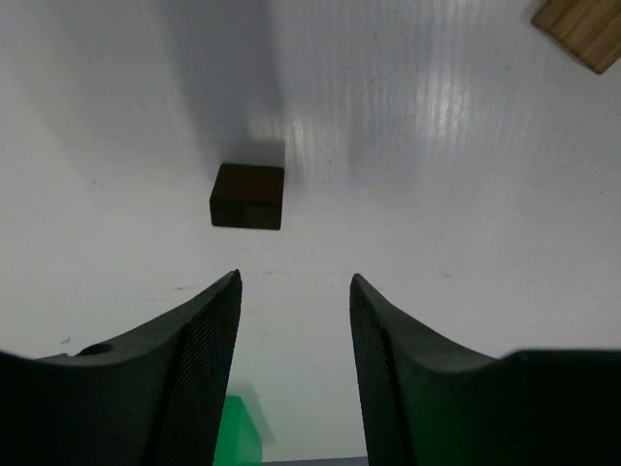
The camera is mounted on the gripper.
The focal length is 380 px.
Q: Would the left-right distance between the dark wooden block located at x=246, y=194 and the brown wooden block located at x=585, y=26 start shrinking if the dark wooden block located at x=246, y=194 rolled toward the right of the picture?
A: Yes
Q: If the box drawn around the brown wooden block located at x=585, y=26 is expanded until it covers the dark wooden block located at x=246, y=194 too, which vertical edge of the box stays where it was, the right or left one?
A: Right
